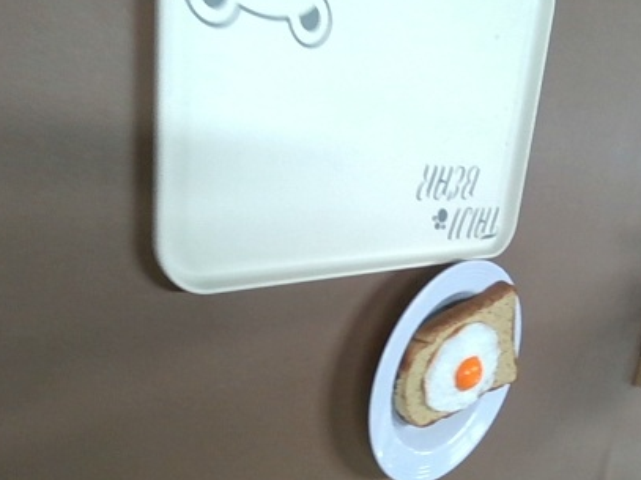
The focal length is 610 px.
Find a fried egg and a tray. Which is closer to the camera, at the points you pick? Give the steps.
Fried egg: at (459, 376), depth ≈ 55.8 cm
Tray: at (350, 73), depth ≈ 42.0 cm
Comparison: 42.0 < 55.8
Closer to the camera: tray
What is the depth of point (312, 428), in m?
0.500
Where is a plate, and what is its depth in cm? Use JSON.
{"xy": [410, 454], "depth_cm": 56.5}
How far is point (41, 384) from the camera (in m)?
0.332
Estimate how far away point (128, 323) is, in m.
0.359
